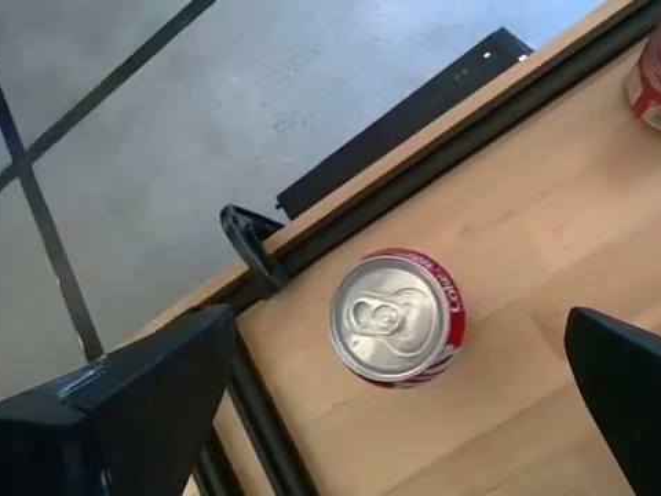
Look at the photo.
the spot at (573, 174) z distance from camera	29 cm.
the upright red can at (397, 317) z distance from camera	19 cm.
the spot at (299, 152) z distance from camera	128 cm.
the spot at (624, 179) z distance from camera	28 cm.
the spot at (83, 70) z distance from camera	163 cm.
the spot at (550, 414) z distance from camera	27 cm.
